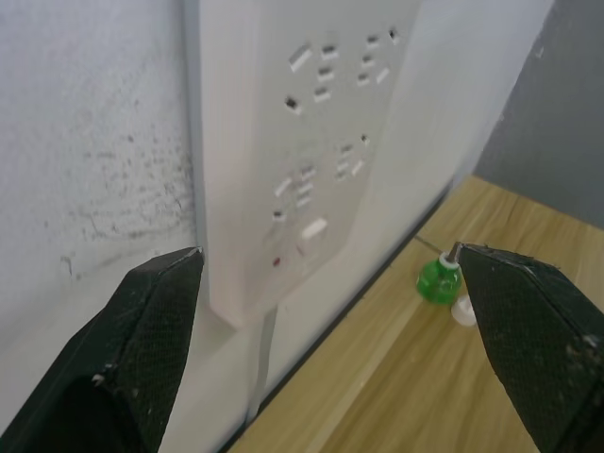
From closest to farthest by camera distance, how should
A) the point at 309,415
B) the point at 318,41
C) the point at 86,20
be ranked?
the point at 86,20, the point at 318,41, the point at 309,415

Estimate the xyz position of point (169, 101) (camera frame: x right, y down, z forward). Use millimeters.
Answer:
(-39, -36, 108)

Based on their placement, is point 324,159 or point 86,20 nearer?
point 86,20

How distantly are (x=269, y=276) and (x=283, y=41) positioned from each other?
0.10 metres

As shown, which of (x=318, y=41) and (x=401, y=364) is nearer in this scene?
(x=318, y=41)

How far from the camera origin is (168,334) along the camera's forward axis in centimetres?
7.6

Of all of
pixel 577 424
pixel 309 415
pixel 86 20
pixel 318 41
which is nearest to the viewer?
pixel 577 424

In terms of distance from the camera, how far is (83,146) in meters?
0.10

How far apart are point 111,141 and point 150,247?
0.04m

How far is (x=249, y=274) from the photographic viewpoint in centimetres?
15.5

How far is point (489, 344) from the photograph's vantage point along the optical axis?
8.7 centimetres

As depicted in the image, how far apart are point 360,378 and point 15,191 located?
33.0cm

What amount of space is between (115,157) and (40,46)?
0.03 metres

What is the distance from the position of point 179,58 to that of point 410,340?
0.36 meters

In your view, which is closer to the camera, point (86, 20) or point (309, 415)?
point (86, 20)

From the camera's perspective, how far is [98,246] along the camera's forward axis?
11.8cm

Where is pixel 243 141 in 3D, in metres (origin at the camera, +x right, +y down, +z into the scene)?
(-0.019, -0.027, 0.120)

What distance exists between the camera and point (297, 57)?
4.46 inches

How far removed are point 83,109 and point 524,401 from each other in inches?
4.74

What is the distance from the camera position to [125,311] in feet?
0.22

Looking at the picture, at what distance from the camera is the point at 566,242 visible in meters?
0.53

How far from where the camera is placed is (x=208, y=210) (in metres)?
0.13

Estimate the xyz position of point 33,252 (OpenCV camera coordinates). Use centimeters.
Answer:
(-7.5, 0.8, 10.3)
